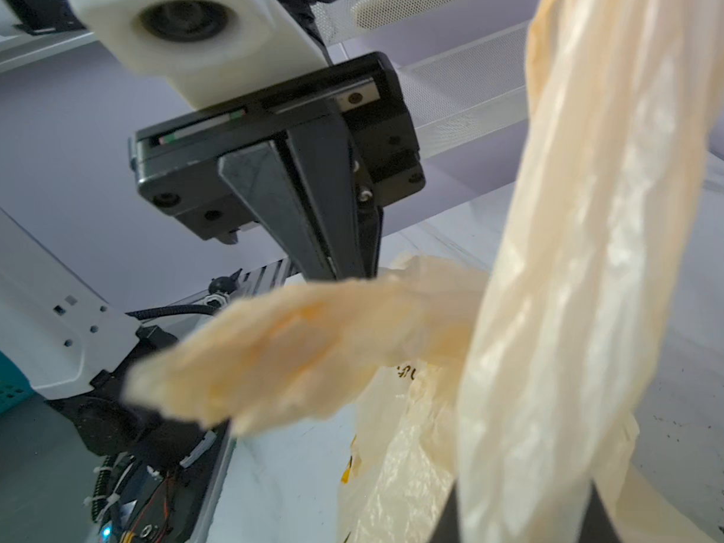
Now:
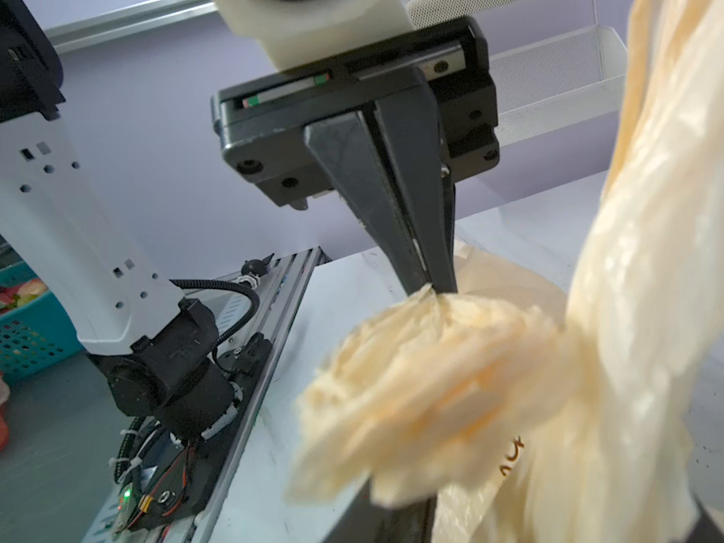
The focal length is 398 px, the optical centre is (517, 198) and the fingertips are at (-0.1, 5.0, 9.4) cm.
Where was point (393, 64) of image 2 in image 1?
[308, 98]
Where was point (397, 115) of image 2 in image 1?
[308, 141]
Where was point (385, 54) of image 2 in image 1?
[299, 89]
